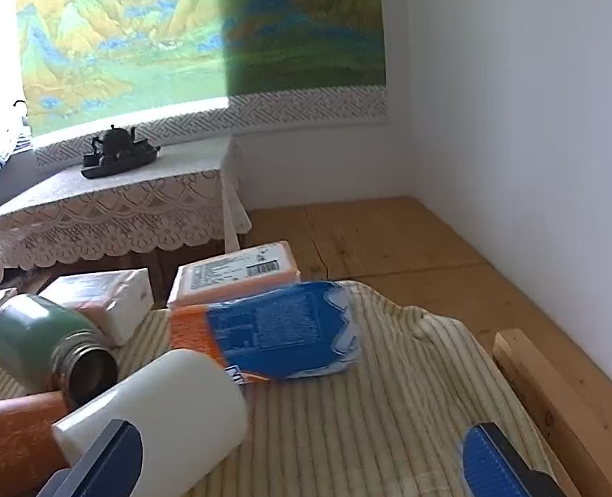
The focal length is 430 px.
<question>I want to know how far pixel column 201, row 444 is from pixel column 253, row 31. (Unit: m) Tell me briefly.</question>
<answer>Looks like 1.534 metres.</answer>
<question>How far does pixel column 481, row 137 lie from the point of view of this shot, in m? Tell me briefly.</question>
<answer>Pixel column 481, row 137 sits about 1.132 metres away.</answer>
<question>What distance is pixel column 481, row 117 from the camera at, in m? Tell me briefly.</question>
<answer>It's about 1.109 metres away.</answer>
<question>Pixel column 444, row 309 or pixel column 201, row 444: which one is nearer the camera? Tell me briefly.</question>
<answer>Should be pixel column 201, row 444.</answer>
